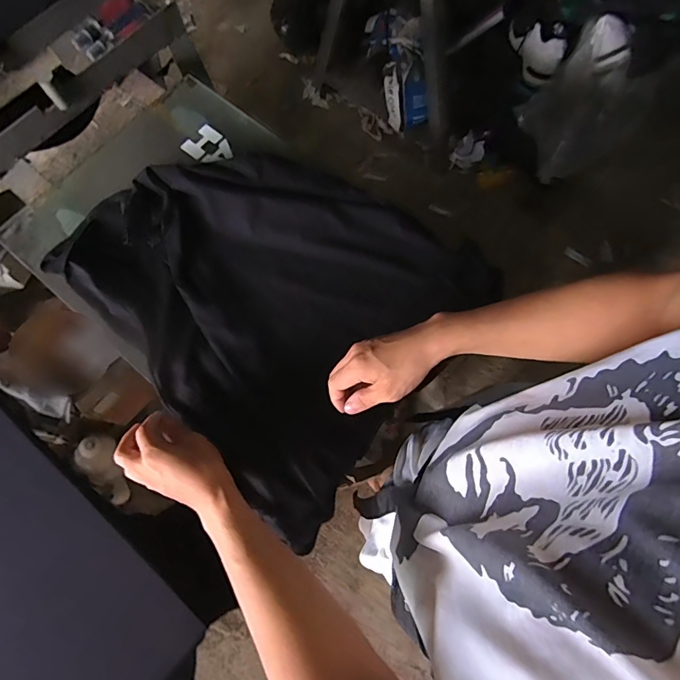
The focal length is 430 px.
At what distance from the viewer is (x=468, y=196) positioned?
1.67 metres

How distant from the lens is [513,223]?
164.6 cm

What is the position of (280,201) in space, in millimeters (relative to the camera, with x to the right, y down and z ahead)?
(-85, -196, 610)

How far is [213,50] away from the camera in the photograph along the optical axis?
1.81 meters

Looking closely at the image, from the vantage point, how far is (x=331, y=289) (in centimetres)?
60.5

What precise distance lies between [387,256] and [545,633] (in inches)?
18.50

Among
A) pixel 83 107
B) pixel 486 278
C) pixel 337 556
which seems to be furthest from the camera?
pixel 337 556

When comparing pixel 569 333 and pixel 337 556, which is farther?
pixel 337 556

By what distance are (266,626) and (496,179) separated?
66.48 inches

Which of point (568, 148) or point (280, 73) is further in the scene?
point (280, 73)

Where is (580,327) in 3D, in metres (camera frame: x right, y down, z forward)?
(0.228, -0.012, 0.409)

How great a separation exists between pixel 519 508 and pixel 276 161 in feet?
1.75

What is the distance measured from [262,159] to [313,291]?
20.1 cm

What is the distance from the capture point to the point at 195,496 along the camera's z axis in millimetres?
443

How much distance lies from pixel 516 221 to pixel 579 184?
9.23 inches

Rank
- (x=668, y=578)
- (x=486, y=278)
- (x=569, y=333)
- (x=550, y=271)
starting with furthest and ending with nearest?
1. (x=550, y=271)
2. (x=486, y=278)
3. (x=569, y=333)
4. (x=668, y=578)

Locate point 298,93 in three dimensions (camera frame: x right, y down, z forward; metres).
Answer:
(-0.174, -1.037, 1.812)

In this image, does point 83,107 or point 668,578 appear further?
point 83,107

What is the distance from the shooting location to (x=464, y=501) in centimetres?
41.2

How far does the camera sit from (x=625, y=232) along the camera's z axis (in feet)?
5.59

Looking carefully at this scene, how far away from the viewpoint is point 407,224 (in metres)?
0.61

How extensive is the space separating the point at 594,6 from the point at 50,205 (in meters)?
1.41

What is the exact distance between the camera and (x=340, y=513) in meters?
1.34
